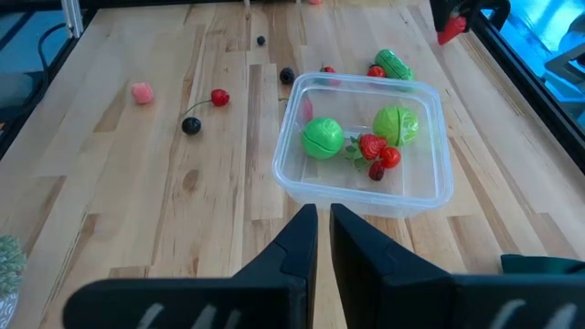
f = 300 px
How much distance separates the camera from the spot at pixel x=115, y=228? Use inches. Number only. 12.8
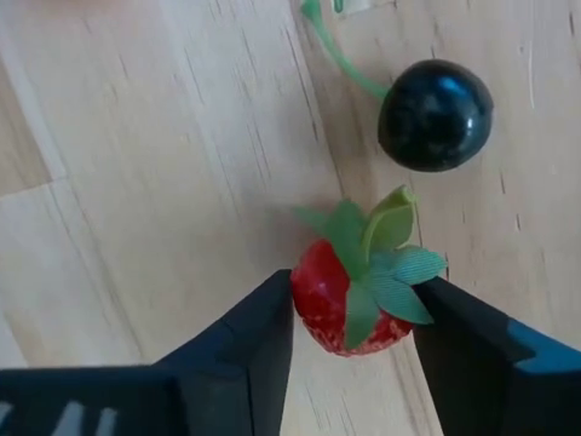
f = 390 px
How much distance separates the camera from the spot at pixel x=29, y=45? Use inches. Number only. 4.3
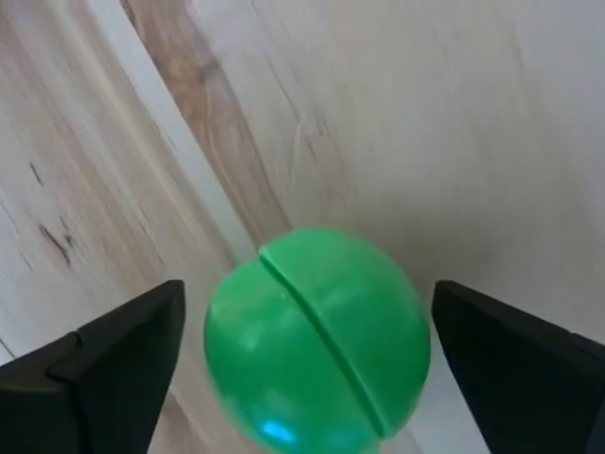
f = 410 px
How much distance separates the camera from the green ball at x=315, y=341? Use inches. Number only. 3.2
